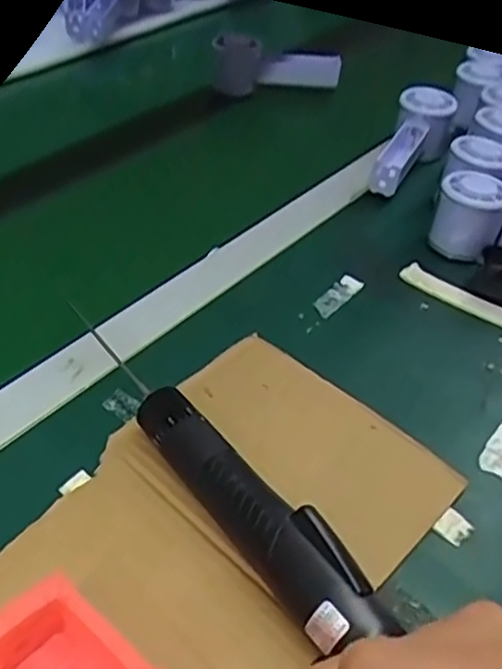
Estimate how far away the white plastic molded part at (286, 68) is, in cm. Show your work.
Edge pixels: (215, 63), (342, 63)
Physical span ≈ 14.0 cm
Span in pixels = 342 - 215 = 127 px
Focal length ≈ 700 px
Depth = focal length × physical span / span in pixels = 700 × 14.0 / 127 = 77.2 cm
